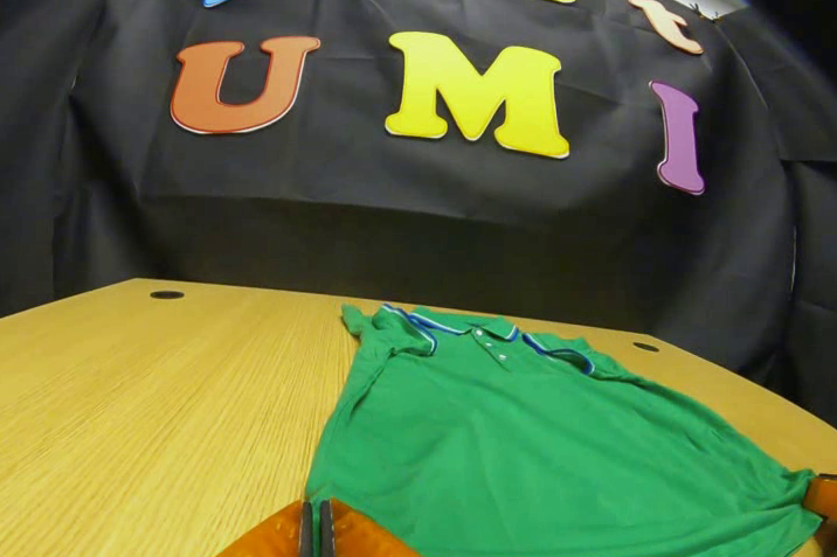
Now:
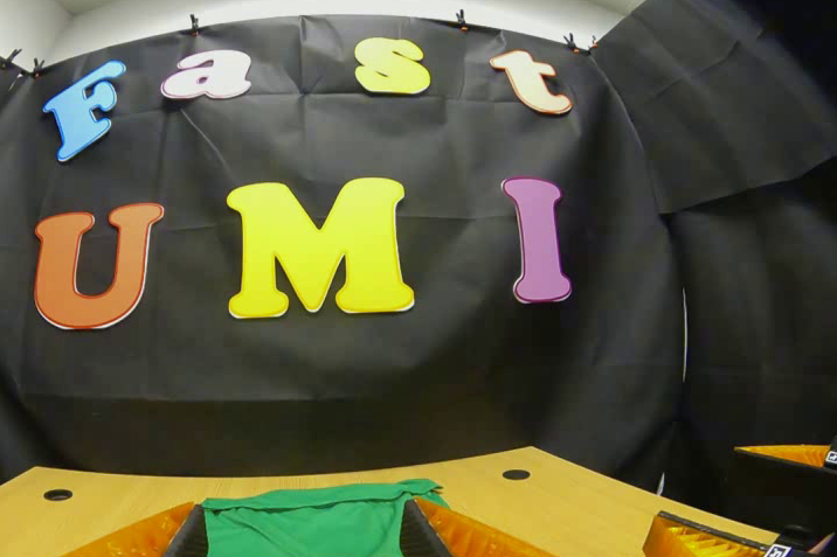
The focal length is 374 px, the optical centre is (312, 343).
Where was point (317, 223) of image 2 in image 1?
[479, 70]
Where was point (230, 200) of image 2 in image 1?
[392, 40]
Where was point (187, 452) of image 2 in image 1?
[320, 263]
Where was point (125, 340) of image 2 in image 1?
[268, 145]
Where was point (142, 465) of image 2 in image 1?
[262, 276]
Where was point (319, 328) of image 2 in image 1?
[475, 157]
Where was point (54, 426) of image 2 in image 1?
[168, 233]
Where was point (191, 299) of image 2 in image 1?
[344, 114]
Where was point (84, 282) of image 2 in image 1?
[229, 93]
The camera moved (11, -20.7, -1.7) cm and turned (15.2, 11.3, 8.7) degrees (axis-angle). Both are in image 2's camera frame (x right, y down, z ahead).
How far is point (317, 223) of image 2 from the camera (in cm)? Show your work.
In image 1: (479, 70)
Lens distortion: too large to triangulate
Depth by eye ≈ 66.1 cm
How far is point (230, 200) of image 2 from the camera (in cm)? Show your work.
In image 1: (392, 40)
Lens distortion: too large to triangulate
Depth by eye ≈ 64.8 cm
